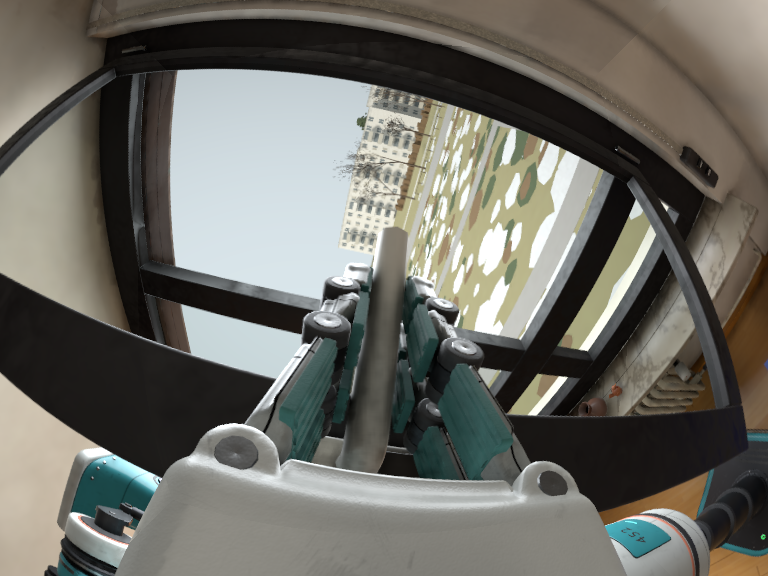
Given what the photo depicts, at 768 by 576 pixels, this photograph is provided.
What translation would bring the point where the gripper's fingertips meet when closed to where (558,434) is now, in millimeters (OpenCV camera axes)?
(122, 81, 29)

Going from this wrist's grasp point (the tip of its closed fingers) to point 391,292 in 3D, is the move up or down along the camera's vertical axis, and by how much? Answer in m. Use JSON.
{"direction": "up", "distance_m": 0.018}

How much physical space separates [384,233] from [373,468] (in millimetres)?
117

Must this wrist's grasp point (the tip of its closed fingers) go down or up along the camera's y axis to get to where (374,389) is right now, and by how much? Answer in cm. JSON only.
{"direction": "down", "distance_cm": 2.0}

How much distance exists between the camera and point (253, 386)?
0.522ft

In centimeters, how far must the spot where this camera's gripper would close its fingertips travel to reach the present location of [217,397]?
10.0

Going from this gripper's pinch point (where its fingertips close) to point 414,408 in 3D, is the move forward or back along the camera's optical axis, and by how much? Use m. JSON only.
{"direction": "back", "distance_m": 0.026}

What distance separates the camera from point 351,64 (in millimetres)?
460

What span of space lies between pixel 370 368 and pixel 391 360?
0.010 meters

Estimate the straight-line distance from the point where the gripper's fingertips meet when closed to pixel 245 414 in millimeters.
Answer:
89

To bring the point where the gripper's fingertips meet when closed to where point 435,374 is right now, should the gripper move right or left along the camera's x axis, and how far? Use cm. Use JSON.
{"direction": "right", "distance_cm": 1.9}

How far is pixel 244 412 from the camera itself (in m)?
0.150

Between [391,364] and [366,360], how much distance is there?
11 mm

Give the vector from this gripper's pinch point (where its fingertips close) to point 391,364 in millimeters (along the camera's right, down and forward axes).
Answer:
(5, 12, -19)

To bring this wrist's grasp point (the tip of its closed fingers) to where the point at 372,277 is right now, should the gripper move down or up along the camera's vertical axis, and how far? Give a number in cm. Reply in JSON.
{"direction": "up", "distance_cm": 2.5}

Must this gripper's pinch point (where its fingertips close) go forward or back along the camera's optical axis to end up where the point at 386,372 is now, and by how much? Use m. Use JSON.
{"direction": "back", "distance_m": 0.022}

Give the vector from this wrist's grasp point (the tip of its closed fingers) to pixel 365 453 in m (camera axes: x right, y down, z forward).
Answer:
(-0.005, 0.042, -0.041)

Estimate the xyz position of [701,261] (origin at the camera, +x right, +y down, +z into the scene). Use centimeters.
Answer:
(99.9, -8.3, 61.9)

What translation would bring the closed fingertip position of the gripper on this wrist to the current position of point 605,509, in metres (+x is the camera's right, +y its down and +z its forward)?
(0.165, 0.143, 0.000)

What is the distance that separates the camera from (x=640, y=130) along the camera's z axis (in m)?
0.480
